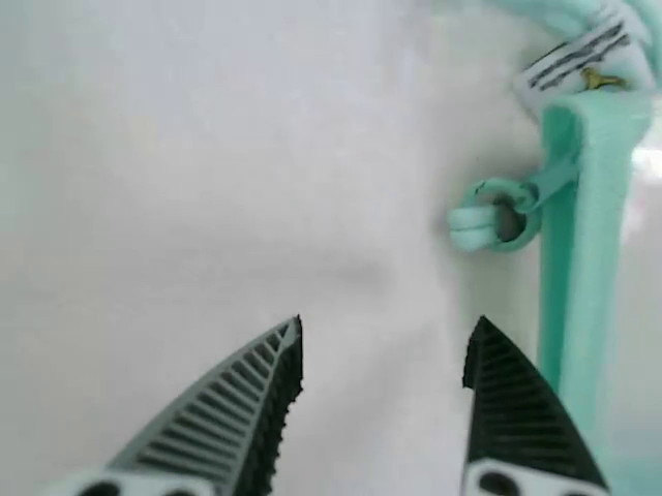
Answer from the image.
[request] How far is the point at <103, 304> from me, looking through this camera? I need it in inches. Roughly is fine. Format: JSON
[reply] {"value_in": 7}
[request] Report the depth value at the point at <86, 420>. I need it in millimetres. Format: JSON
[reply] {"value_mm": 206}
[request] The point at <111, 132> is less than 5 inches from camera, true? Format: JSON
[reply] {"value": false}
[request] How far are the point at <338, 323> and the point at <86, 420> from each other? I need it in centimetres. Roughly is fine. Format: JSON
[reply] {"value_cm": 12}
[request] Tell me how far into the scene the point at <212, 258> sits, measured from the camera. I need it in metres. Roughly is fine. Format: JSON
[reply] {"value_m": 0.18}
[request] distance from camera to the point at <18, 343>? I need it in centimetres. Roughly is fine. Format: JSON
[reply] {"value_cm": 20}
